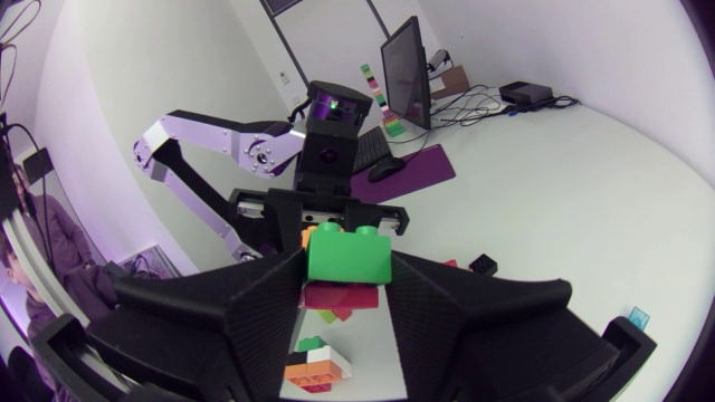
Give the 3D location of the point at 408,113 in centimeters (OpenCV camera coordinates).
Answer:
(24.2, -29.9, 96.7)

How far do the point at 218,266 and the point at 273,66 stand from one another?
2.11 meters

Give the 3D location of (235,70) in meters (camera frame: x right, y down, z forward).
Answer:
(-0.986, -1.028, 1.904)

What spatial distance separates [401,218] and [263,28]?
110.88 inches

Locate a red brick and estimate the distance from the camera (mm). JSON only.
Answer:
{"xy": [335, 296], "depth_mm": 96}

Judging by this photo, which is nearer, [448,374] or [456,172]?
[448,374]

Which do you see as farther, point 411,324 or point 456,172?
point 456,172

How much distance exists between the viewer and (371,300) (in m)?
0.10

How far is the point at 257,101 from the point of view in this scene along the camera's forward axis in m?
2.12

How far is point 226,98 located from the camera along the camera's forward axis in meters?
1.71

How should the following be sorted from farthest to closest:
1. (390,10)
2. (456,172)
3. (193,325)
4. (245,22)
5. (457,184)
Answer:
1. (245,22)
2. (390,10)
3. (456,172)
4. (457,184)
5. (193,325)

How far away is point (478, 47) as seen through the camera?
1.25 m

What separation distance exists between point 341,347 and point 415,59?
79.5 cm

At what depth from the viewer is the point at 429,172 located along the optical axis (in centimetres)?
66.1

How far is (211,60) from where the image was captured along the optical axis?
1.62 metres

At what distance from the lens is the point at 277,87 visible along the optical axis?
2531 mm

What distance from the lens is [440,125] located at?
939 mm

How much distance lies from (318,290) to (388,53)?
1.23 meters
